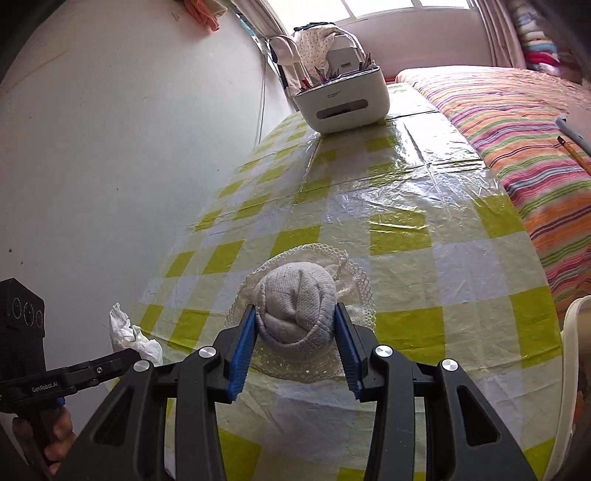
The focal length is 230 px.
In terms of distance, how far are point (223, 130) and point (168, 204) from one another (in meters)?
0.44

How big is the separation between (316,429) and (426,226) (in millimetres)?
190

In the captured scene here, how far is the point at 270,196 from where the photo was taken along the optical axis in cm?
37.1

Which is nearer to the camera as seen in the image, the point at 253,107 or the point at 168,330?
the point at 168,330

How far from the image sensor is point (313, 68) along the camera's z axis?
145.8 centimetres

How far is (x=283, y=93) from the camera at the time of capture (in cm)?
132.7

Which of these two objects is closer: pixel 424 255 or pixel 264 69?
pixel 424 255

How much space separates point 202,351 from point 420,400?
0.12 metres

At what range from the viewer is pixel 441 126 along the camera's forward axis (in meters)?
0.30

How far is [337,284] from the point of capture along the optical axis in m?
0.13

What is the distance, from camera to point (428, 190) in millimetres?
213

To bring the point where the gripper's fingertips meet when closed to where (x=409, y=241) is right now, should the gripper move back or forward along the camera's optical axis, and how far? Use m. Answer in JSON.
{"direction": "forward", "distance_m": 0.054}

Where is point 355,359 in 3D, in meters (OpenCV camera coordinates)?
(0.022, 0.039, 0.074)

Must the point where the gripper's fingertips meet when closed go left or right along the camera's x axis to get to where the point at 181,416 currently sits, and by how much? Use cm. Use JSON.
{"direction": "left", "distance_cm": 3.3}

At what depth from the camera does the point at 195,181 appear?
732 millimetres

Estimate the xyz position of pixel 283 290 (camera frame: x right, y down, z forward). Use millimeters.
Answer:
(-6, 19, 113)

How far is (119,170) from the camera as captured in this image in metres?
0.48

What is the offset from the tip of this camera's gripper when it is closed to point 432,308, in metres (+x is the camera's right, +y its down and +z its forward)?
(0.095, 0.003, 0.006)

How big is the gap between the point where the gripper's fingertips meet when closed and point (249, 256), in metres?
0.16

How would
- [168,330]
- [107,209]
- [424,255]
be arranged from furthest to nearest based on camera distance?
[107,209]
[168,330]
[424,255]

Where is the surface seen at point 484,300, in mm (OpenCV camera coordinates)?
(132, 34, 115)

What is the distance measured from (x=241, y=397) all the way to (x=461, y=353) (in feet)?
0.54

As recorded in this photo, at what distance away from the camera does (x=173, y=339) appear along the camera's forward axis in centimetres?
23.4

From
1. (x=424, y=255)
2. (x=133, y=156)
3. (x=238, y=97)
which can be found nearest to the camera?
(x=424, y=255)

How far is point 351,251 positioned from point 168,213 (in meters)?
0.64

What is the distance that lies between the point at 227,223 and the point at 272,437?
0.33 meters

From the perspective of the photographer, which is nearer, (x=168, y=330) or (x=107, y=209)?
(x=168, y=330)
